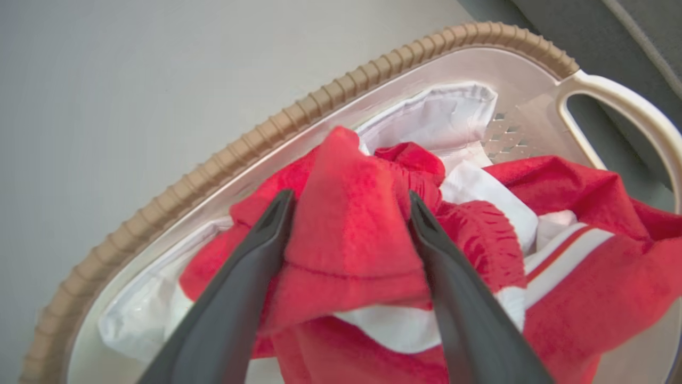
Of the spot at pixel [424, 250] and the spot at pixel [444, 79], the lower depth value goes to the spot at pixel [424, 250].
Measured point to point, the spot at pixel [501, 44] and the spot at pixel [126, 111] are 30.4 cm apart.
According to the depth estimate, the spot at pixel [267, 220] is 8.9 cm from the camera.
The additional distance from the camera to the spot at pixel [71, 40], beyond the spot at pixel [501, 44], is 9.6 cm.
